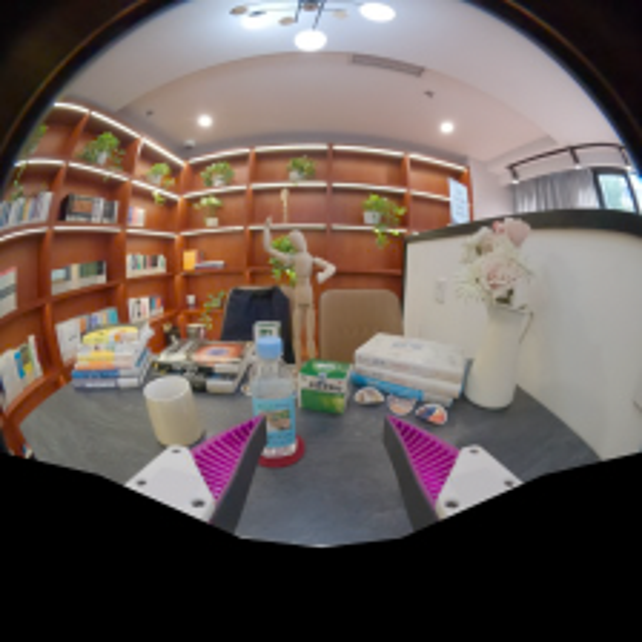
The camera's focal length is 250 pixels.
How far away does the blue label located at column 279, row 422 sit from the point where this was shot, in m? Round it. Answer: 0.30
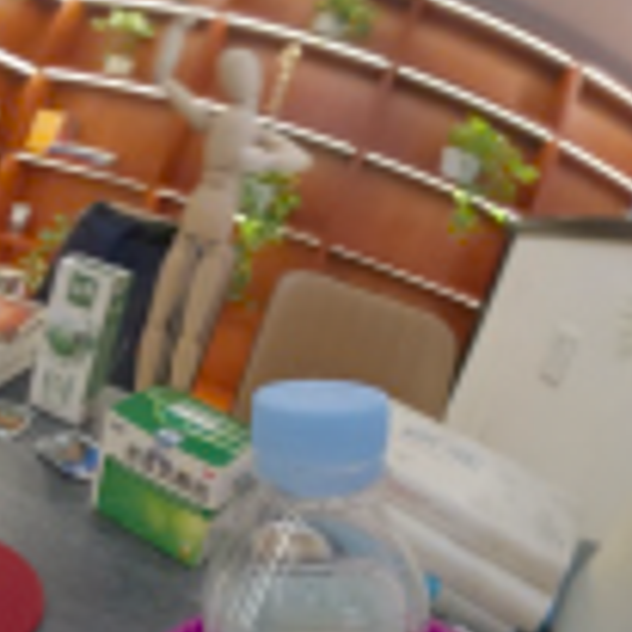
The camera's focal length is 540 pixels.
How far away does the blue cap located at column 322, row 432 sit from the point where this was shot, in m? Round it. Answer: 0.09
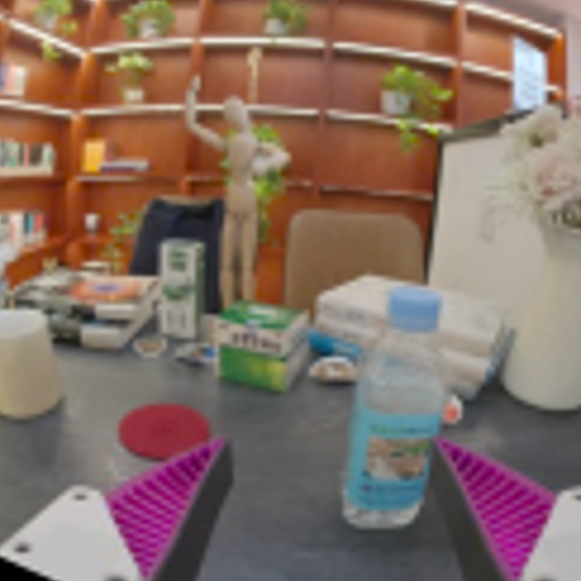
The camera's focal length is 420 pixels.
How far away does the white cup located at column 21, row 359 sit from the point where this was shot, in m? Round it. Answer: 0.33
